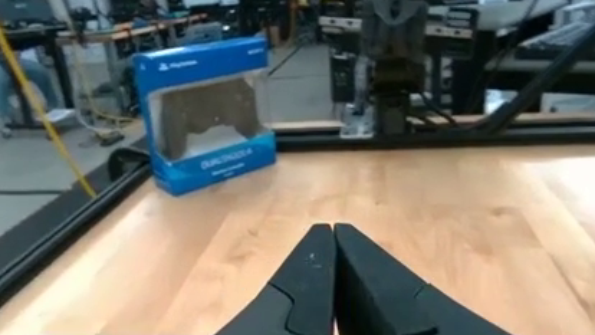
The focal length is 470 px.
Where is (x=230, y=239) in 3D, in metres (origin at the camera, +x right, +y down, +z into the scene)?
(-0.072, 0.077, 0.494)

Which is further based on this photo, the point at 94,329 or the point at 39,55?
the point at 39,55

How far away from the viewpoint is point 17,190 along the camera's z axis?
299.2cm

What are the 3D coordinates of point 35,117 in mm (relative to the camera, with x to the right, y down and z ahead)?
(-2450, -469, 4264)

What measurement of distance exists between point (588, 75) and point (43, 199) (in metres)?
2.898

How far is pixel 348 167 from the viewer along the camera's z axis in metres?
0.666

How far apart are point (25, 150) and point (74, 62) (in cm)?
105.3

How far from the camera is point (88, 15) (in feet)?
15.038

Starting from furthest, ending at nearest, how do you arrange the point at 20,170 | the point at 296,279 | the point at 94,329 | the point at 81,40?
the point at 81,40 → the point at 20,170 → the point at 94,329 → the point at 296,279

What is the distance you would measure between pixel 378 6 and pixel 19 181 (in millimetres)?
3319

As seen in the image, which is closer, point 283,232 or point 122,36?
point 283,232

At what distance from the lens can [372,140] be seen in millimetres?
720

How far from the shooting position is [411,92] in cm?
70.1

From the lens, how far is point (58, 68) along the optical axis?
4296 millimetres

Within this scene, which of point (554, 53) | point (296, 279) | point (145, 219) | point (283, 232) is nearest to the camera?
point (296, 279)

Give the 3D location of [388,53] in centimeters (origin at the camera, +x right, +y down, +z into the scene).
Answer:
(10.2, -12.7, 52.6)

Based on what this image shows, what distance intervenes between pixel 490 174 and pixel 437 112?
16.5 centimetres

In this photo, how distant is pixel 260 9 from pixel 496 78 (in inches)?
174.28

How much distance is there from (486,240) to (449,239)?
34 millimetres

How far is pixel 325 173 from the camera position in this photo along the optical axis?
648 mm

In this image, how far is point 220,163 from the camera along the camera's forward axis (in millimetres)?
644

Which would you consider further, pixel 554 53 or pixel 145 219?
pixel 554 53

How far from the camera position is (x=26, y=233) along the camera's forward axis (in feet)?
7.676
